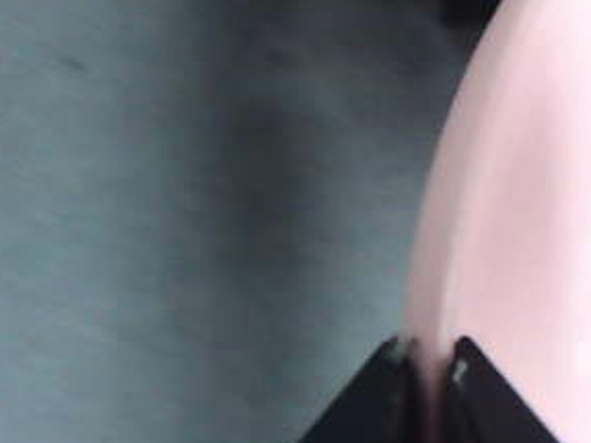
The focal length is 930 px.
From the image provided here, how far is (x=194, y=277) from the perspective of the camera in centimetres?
35.6

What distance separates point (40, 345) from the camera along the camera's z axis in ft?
1.161

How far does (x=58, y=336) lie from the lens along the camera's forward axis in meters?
0.354

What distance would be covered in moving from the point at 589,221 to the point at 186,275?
0.213m

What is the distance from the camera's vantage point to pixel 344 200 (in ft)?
1.172

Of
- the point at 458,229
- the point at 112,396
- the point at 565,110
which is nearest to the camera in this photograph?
the point at 458,229

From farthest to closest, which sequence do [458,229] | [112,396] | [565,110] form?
[112,396] > [565,110] > [458,229]

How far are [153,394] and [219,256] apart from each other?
5.4 cm

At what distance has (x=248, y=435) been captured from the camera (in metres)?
0.355

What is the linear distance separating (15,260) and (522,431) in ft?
0.941

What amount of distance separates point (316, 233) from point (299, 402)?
2.45 inches

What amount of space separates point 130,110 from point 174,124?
0.016 metres

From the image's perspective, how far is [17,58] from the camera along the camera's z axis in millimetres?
356

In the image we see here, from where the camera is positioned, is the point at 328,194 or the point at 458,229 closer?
the point at 458,229

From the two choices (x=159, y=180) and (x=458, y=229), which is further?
(x=159, y=180)

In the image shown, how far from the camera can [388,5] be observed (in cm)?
35.9

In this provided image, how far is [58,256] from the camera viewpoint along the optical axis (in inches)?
13.97

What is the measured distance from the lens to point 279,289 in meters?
0.356

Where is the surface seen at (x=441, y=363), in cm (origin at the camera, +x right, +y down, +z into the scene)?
(1.7, 1.7, 11.2)

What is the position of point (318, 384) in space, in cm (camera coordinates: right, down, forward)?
(0.9, 6.0, 35.6)

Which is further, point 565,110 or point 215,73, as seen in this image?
point 215,73

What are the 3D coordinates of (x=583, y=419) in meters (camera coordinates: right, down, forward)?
(0.051, 0.036, 0.166)

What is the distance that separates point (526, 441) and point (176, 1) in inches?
11.53
